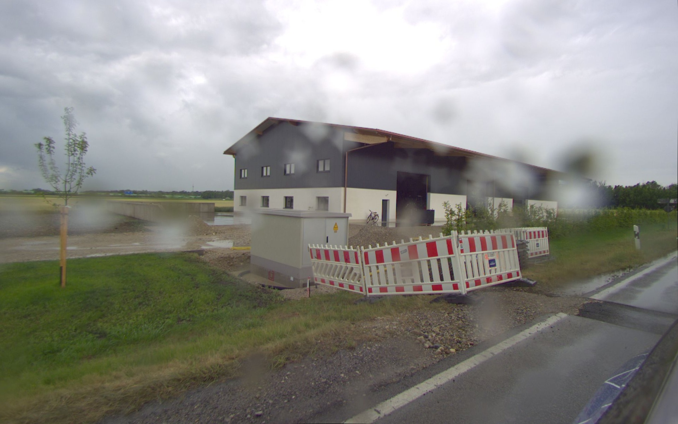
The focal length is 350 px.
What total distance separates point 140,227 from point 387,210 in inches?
879

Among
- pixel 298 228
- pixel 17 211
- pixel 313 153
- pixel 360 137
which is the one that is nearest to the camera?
pixel 298 228

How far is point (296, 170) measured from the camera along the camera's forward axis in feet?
119

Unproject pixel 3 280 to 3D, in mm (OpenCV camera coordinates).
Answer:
(-7521, 1572, 7968)

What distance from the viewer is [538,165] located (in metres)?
46.1

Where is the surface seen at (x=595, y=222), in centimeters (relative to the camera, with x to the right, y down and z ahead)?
(1790, 93, 2403)

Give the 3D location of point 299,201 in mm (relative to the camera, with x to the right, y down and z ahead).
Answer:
(-3476, -655, 35484)

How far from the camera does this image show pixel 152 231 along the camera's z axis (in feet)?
62.2

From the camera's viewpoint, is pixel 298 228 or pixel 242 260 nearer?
pixel 298 228

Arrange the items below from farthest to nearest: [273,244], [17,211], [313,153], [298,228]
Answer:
[17,211], [313,153], [273,244], [298,228]

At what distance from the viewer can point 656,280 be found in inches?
291

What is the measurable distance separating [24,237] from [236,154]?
32.3m

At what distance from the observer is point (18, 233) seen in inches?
648

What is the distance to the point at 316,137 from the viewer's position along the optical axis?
110 feet

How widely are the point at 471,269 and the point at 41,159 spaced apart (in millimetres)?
9743

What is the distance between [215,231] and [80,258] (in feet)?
31.2

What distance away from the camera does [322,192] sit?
3279cm

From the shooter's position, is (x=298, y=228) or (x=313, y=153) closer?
(x=298, y=228)

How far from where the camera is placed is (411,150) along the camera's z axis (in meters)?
37.0

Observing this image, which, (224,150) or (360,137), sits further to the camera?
(224,150)

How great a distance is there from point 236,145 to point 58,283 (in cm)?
3968

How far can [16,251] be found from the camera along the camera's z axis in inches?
472

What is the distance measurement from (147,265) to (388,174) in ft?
89.6
